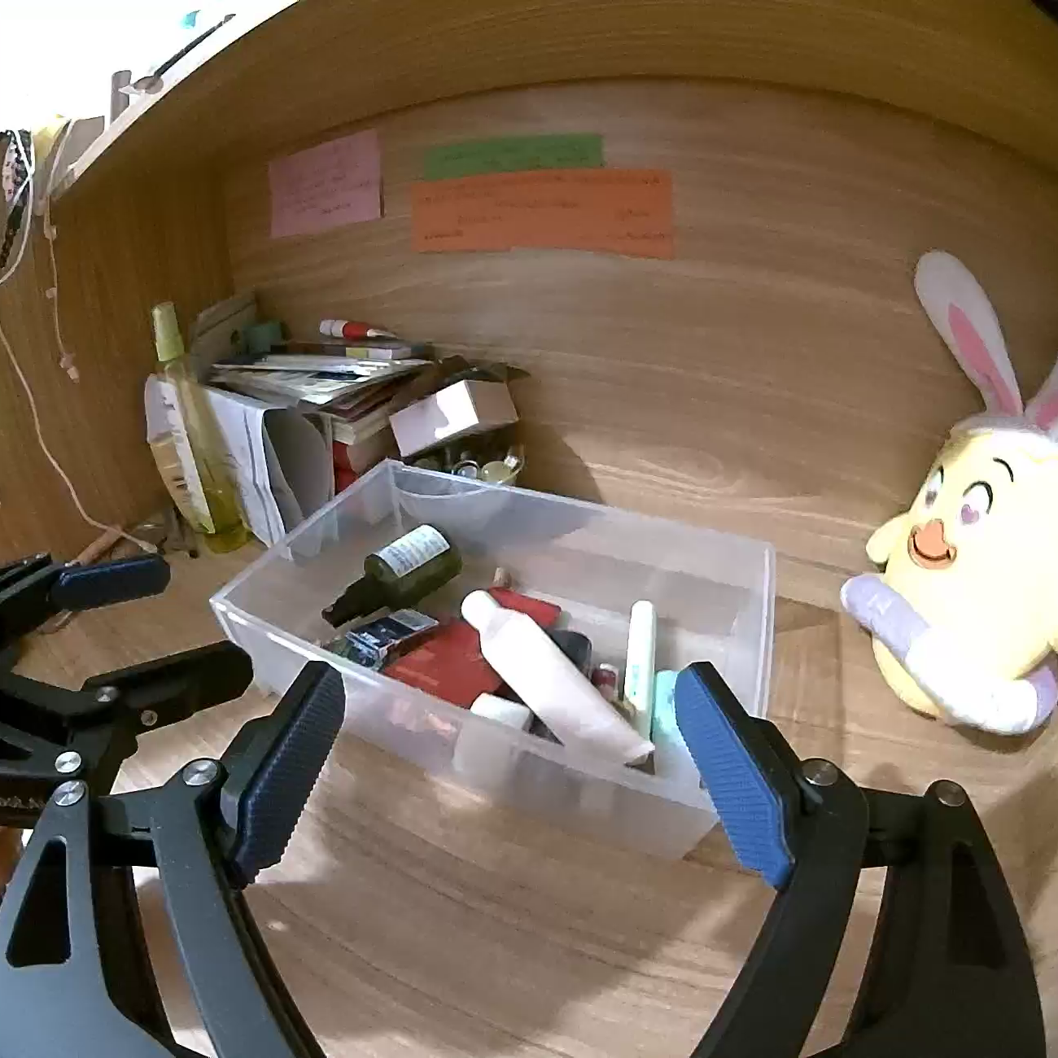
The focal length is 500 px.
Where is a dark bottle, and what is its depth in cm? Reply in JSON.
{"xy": [417, 563], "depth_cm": 30.8}
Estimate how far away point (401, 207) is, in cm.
34.4
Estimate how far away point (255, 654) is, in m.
0.24
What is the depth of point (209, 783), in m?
0.07
